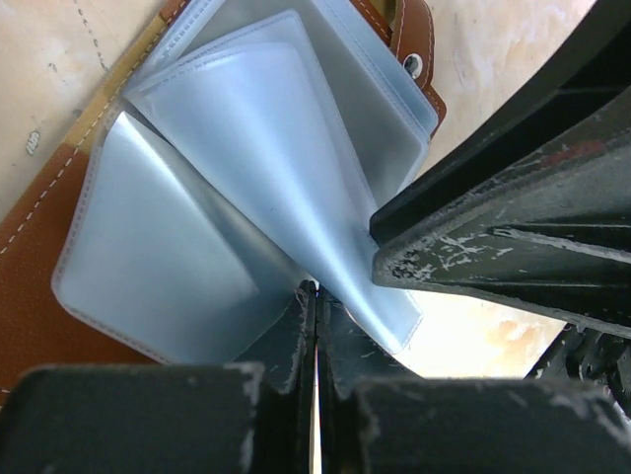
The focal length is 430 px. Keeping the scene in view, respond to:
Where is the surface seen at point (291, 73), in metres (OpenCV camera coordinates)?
(-0.007, -0.047, 0.123)

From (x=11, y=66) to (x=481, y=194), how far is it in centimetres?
11.7

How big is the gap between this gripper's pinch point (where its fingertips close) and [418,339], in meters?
0.071

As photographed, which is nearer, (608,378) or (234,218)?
(234,218)

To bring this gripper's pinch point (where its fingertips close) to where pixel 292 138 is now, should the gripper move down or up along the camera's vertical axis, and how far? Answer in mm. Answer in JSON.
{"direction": "up", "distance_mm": 47}

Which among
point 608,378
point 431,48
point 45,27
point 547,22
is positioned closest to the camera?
point 45,27

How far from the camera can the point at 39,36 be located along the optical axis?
103 mm

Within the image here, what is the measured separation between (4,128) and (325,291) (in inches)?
3.66

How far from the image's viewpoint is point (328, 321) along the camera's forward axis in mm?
105

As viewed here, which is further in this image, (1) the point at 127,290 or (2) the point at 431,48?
(2) the point at 431,48

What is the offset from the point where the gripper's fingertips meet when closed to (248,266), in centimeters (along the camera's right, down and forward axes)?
(-2.0, -1.1, -2.1)

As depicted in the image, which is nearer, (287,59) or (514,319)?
(287,59)

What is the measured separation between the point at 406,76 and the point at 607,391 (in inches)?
10.35

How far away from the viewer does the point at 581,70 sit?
0.340 feet

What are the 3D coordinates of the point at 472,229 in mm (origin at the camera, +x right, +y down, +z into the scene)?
(40, -2, 109)

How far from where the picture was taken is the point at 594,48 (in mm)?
102

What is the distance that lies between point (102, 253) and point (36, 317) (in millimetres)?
23

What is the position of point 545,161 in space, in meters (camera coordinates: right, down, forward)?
(0.053, -0.017, 0.096)

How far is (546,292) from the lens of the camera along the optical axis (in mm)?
118

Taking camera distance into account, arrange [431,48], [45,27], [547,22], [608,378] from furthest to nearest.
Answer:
[608,378]
[547,22]
[431,48]
[45,27]

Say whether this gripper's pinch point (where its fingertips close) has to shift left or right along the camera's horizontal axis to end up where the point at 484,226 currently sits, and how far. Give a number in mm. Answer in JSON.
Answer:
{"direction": "right", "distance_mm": 43}

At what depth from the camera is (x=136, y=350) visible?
116mm

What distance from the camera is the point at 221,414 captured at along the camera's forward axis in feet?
0.102

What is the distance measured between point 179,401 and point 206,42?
0.105m

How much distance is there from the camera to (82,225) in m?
0.105

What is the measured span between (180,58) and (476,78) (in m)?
0.144

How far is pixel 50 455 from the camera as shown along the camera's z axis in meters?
0.029
